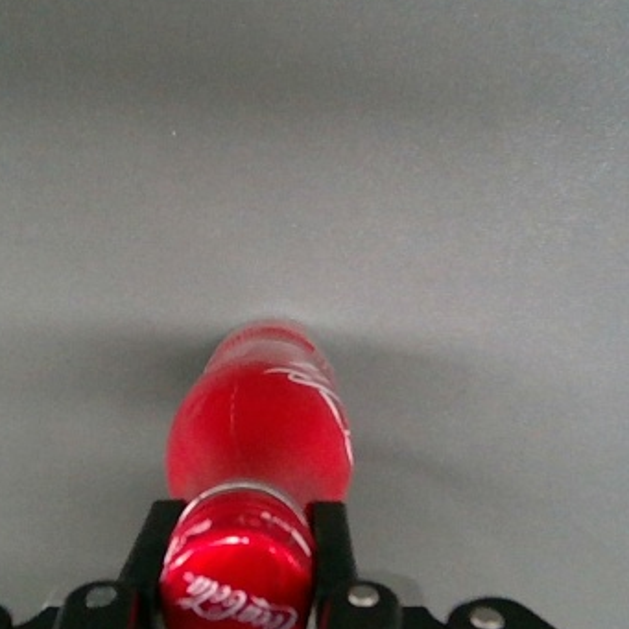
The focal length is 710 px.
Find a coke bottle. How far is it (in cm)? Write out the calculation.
Pixel: (259, 425)
Edge pixels: (170, 492), (332, 499)
Apparent span = √((332 − 170)² + (499 − 492)²) = 162 px
Physical span ≈ 3.9 cm
Depth = focal length × physical span / apparent span = 710 × 3.9 / 162 = 17.1 cm
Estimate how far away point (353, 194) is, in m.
0.288
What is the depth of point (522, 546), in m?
0.295
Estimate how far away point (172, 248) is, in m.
0.295
